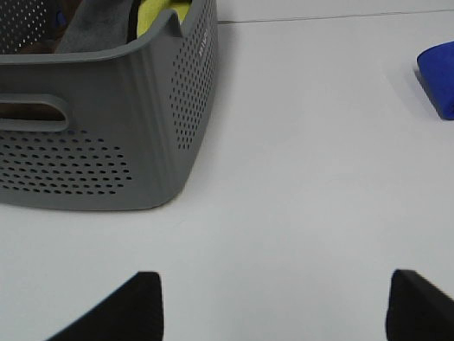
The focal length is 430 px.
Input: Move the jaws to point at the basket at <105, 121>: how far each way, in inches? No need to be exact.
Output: 5 inches to the left, 0 inches up
